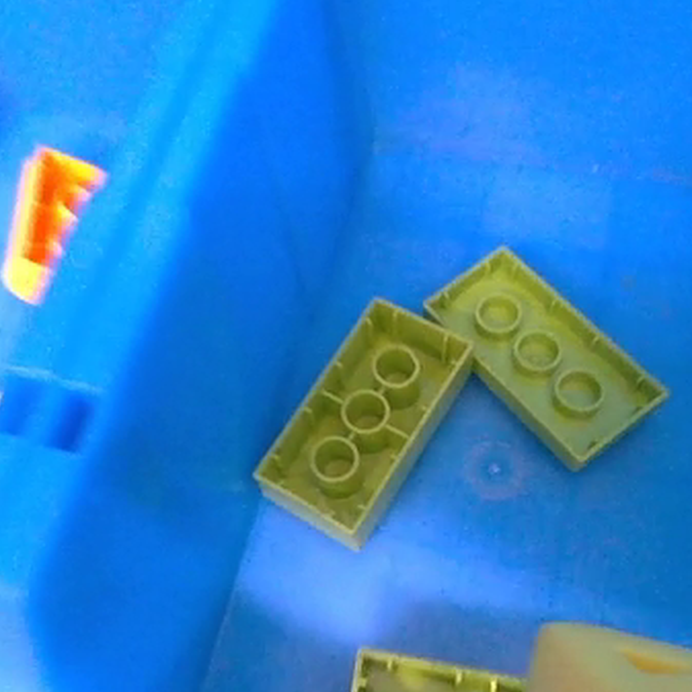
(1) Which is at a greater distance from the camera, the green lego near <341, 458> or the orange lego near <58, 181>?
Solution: The orange lego
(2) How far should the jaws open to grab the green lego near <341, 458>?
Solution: 0.035 m
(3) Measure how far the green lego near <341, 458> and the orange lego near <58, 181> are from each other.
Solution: 0.134 m
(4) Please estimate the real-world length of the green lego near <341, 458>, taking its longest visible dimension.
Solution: 0.067 m
